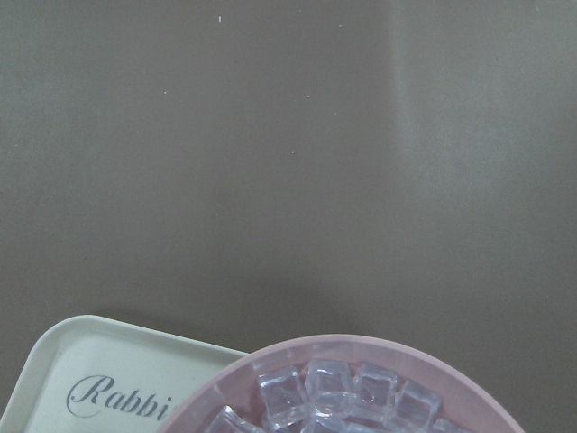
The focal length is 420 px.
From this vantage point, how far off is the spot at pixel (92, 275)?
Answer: Looks like 30.7 cm.
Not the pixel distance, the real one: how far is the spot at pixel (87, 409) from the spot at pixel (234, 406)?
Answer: It's about 11.7 cm.
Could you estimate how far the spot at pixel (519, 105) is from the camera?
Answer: About 37.1 cm.
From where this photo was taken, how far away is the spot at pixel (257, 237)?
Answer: The spot at pixel (257, 237) sits about 32.1 cm away.
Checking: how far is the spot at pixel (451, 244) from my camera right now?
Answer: About 32.3 cm.
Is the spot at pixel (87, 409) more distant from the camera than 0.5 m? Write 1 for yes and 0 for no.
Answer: 0
